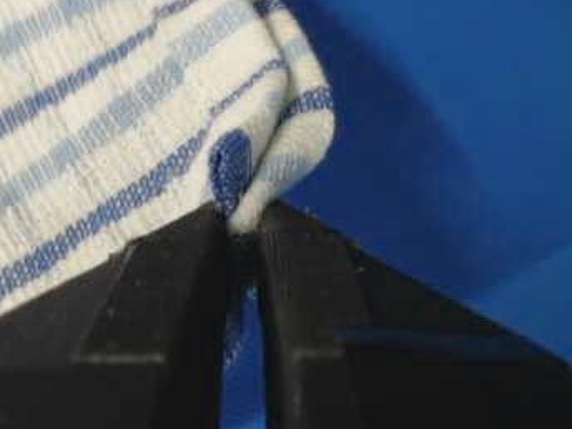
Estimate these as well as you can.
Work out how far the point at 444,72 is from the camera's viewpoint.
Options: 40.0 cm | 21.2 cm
21.2 cm
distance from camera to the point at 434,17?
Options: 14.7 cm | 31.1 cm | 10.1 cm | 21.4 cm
21.4 cm
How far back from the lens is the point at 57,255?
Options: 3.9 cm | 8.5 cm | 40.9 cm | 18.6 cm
18.6 cm
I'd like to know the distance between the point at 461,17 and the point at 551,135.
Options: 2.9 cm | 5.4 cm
2.9 cm
